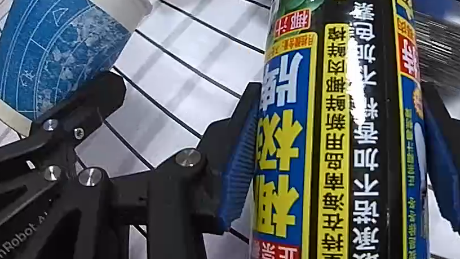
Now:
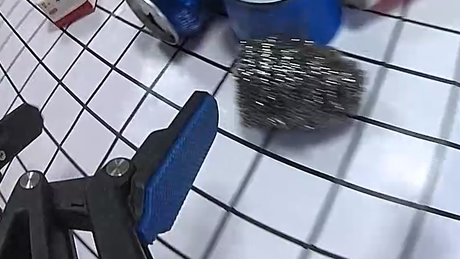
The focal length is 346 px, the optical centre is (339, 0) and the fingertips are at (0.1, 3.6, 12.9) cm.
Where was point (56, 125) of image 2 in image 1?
[162, 92]
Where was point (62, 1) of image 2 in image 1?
out of view
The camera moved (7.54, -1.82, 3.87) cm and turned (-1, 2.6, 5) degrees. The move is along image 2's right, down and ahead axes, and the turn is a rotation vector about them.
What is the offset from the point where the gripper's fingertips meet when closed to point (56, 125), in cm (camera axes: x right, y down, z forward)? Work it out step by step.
Same point in image 1: (162, 92)
Lens distortion: too large to triangulate
Depth ≈ 17.9 cm
Right of the camera ≈ -21.0 cm
Down from the camera ≈ 9.2 cm
From the fingertips = (right, down, depth) - fingertips = (-21.0, 9.2, 17.9) - (0.1, 3.6, 12.9) = (-21.1, 5.6, 5.0) cm
Between the fingers? no
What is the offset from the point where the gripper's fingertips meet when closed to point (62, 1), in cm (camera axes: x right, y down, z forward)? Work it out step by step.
Same point in image 1: out of view, so can't triangulate
Depth ≈ 23.2 cm
Right of the camera ≈ -24.3 cm
Down from the camera ≈ 0.1 cm
From the fingertips = (right, down, depth) - fingertips = (-24.3, 0.1, 23.2) - (0.1, 3.6, 12.9) = (-24.4, -3.5, 10.3) cm
Between the fingers? no
